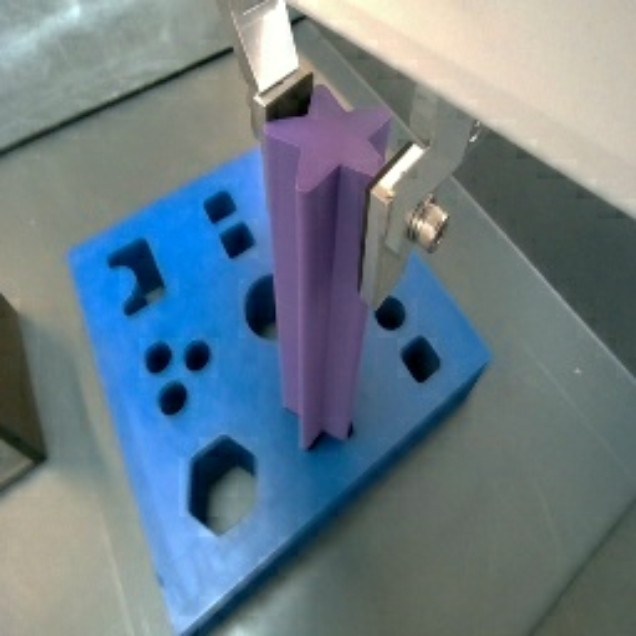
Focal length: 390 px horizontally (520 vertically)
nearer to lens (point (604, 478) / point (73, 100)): point (604, 478)
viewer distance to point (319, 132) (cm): 12.8
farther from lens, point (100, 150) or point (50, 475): point (100, 150)
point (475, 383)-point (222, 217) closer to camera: point (475, 383)
